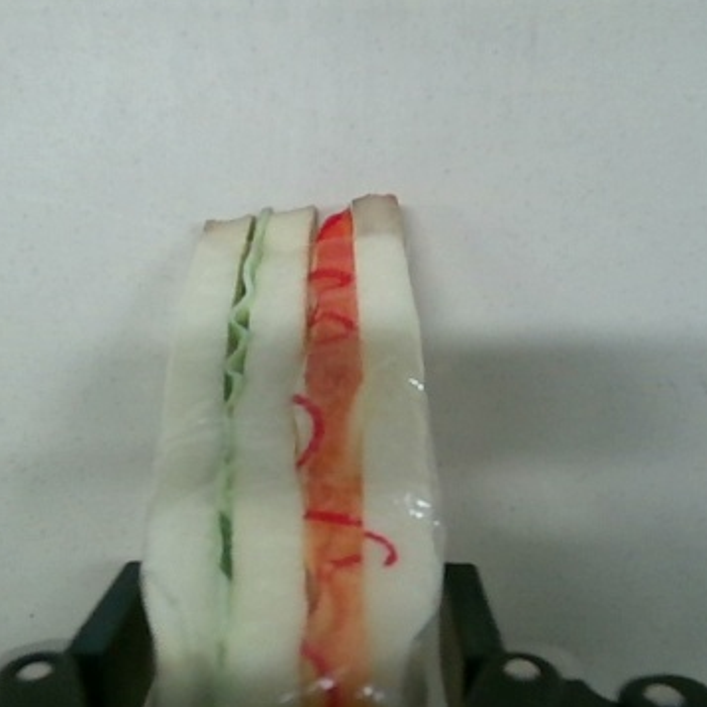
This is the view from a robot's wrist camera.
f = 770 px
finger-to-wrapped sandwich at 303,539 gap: 4.3cm
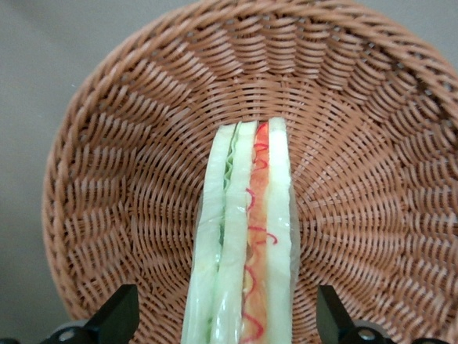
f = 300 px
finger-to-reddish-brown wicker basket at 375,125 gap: 15.2cm
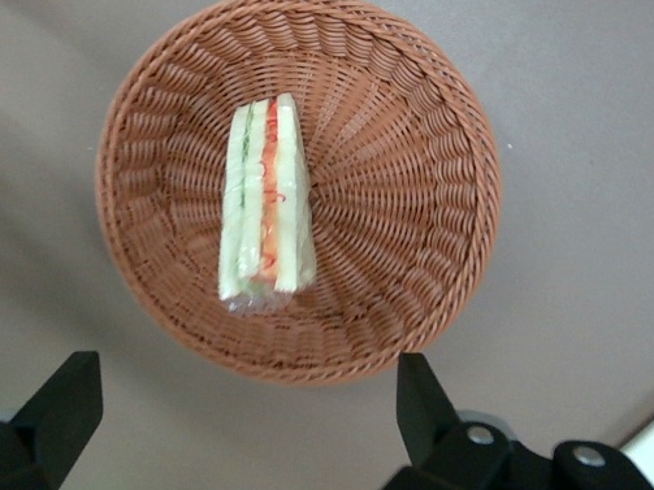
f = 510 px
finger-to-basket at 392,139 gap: 25.6cm
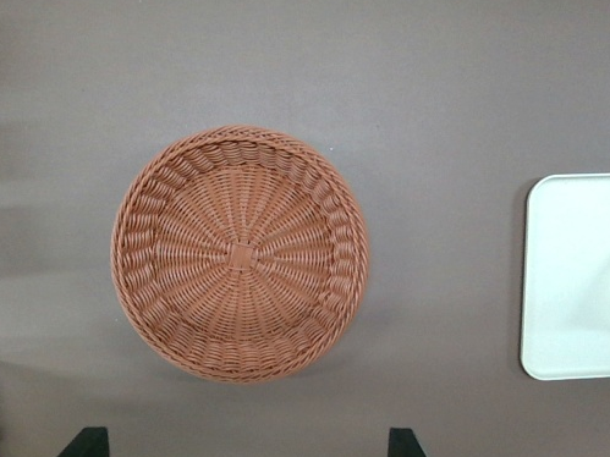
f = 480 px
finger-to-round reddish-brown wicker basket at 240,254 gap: 42.9cm
